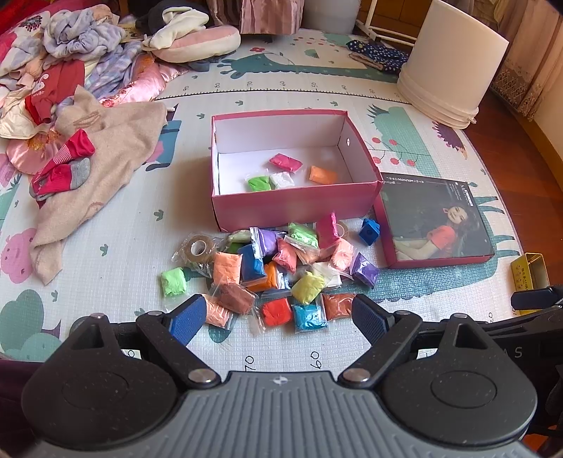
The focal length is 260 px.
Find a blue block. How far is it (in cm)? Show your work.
Position in the image: (369, 231)
Endpoints: (365, 244), (374, 220)
Apparent size = sqrt((374 - 365)^2 + (244 - 220)^2) = 26 px
Actual size: about 4.6 cm
Depth = focal length * actual size / apparent size = 260 * 4.6 / 26 = 46.0 cm
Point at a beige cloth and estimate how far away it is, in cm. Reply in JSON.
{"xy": [95, 166], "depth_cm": 43.5}
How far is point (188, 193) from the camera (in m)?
0.51
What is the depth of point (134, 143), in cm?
52.8
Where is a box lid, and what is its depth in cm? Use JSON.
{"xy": [436, 218], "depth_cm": 47.4}
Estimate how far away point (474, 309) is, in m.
0.42
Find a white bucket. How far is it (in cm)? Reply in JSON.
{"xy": [454, 63], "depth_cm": 54.1}
